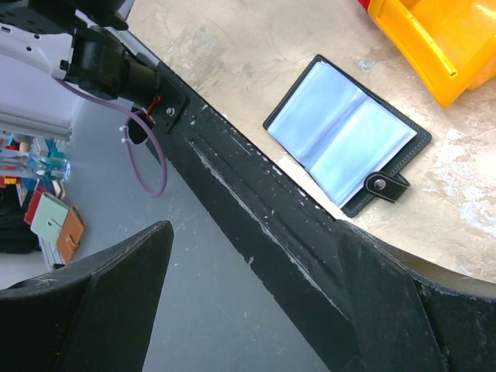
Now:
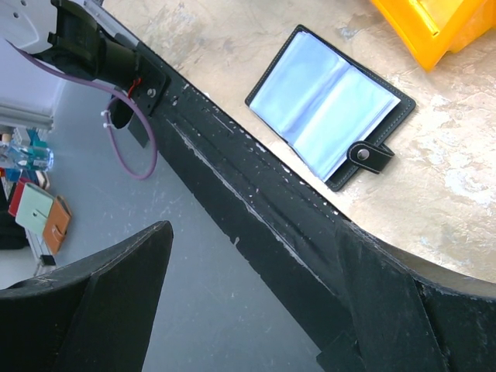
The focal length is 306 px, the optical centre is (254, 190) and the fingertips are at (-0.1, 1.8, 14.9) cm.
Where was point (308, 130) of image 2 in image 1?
[325, 157]
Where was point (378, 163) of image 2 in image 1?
[393, 193]
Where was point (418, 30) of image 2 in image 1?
[436, 69]
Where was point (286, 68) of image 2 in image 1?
[304, 95]
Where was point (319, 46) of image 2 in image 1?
[337, 76]
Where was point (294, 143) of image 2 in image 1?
[310, 168]
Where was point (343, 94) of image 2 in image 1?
[360, 123]
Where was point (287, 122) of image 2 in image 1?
[305, 147]
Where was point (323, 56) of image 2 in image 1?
[341, 86]
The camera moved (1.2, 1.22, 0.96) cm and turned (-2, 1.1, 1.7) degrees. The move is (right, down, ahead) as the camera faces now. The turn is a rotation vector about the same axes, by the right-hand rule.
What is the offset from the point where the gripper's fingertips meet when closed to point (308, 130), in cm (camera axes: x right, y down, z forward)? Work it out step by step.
In image 1: (325, 157)
Lens distortion: small
Without the rotation = (325, 157) rotated by (2, -1.1, -1.7) degrees = (318, 144)
Disparity in y = 144 − 130 = 14 px
Pixels from centre = 144 − 190 = -46 px
Depth = (focal length × move down − pixels from centre × move ahead) / disparity = (306 × 1.22 − (-46) × 0.96) / 14 = (373.32 − (-44.16)) / 14 = 417.48 / 14 = 29.8 cm
Right of the camera = (x − centre x) × depth / focal length = (308 − 254) × 29.8 / 306 = 5.3 cm
Down from the camera = (y − centre y) × depth / focal length = (130 − 190) × 29.8 / 306 = -5.8 cm
Offset = (right, down, depth) − fingertips = (5.3, -5.8, 29.8) − (-0.1, 1.8, 14.9) = (5.4, -7.6, 14.9) cm
Between the fingers? no
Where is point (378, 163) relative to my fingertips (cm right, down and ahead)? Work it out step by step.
In image 1: (393, 193)
Lens distortion: small
Without the rotation = (393, 193) rotated by (2, -1.1, -1.7) degrees = (386, 178)
Disparity in y = 178 − 163 = 15 px
Pixels from centre = 178 − 190 = -12 px
Depth = (focal length × move down − pixels from centre × move ahead) / disparity = (306 × 1.22 − (-12) × 0.96) / 15 = (373.32 − (-11.52)) / 15 = 384.84 / 15 = 25.7 cm
Right of the camera = (x − centre x) × depth / focal length = (378 − 254) × 25.7 / 306 = 10.4 cm
Down from the camera = (y − centre y) × depth / focal length = (163 − 190) × 25.7 / 306 = -2.3 cm
Offset = (right, down, depth) − fingertips = (10.4, -2.3, 25.7) − (-0.1, 1.8, 14.9) = (10.5, -4.1, 10.8) cm
Between the fingers? no
